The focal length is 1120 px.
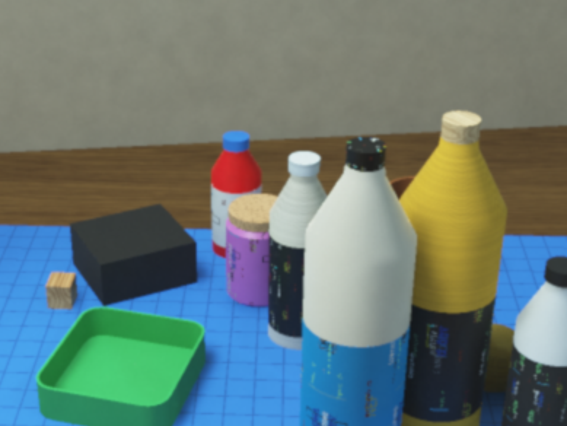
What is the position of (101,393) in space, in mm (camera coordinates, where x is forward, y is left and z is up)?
(1084, 178, -176)

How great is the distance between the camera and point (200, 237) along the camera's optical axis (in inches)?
54.02

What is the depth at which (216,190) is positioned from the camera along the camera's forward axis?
1293 millimetres

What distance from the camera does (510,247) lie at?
1364mm

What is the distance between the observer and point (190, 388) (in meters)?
1.092

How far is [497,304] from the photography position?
125.0 centimetres

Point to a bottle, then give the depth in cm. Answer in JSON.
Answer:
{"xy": [451, 291], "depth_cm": 93.6}

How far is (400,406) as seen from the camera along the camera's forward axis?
0.956 meters

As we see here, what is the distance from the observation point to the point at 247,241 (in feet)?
3.904

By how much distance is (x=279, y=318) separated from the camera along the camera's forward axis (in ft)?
3.788

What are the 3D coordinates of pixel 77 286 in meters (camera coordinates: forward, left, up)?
(1.264, 0.234, -0.084)
